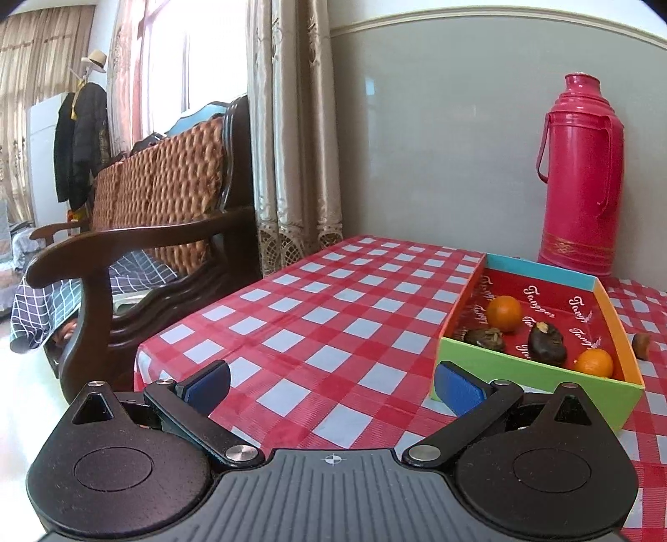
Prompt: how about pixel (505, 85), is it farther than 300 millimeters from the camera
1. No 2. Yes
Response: 2. Yes

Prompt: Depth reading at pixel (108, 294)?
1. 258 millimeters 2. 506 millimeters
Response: 2. 506 millimeters

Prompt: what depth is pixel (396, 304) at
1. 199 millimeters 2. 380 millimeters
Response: 2. 380 millimeters

